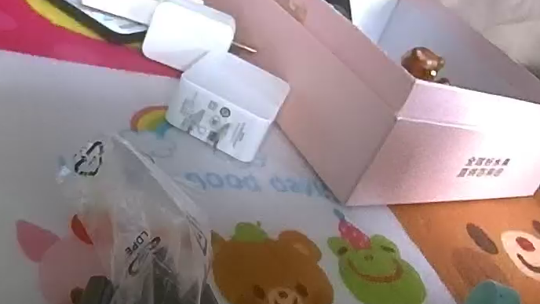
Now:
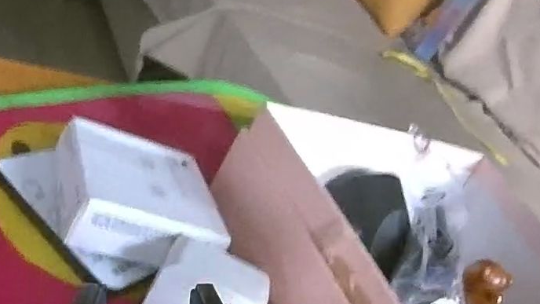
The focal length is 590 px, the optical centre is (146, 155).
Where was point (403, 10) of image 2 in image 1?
out of view
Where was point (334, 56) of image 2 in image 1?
out of view
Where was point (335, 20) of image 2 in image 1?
out of view
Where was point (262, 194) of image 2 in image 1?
out of view
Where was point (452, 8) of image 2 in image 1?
out of view
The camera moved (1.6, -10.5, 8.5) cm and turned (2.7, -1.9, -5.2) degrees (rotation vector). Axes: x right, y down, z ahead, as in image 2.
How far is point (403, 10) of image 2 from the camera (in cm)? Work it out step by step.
Same point in image 1: out of view, so can't triangulate
Depth ≈ 125.8 cm
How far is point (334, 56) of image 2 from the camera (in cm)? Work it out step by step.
Same point in image 1: out of view, so can't triangulate
Depth ≈ 93.0 cm
